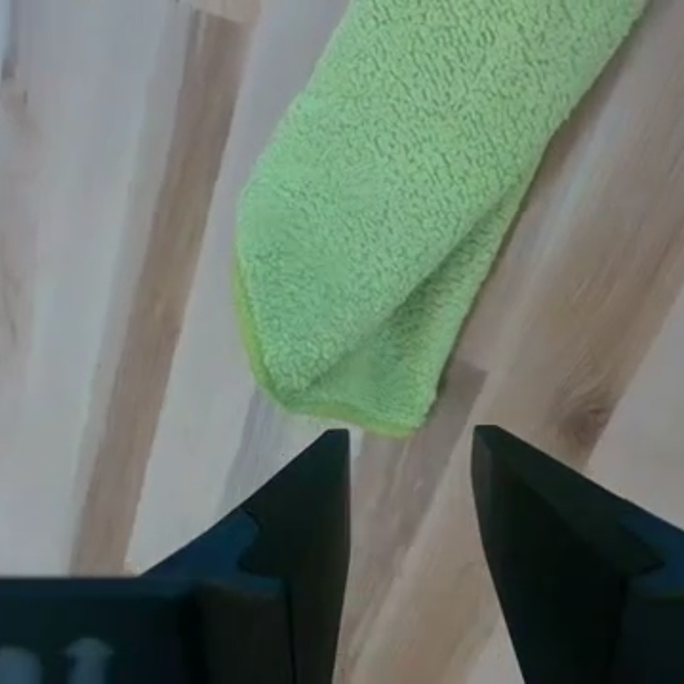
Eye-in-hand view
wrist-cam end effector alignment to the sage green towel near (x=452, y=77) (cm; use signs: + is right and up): (+1.9, +6.8)
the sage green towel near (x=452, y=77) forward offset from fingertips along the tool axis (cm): 9.5
